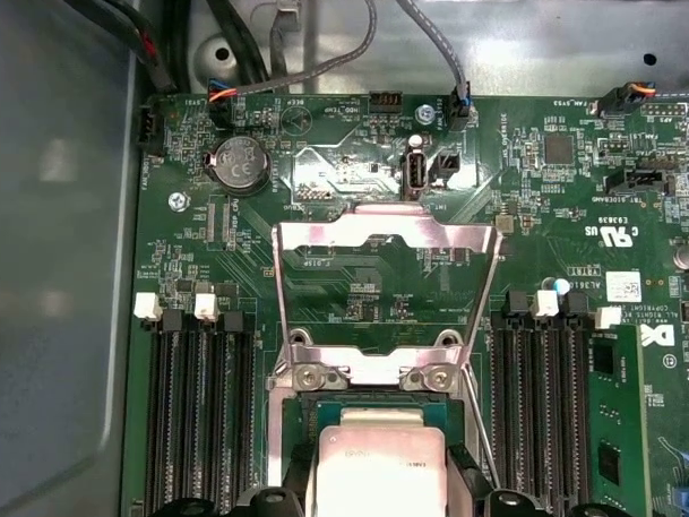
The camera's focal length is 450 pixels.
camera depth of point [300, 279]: 0.168 m
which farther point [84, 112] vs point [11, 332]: point [84, 112]
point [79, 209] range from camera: 0.139 m
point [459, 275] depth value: 0.168 m
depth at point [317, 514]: 0.142 m
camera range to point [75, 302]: 0.136 m
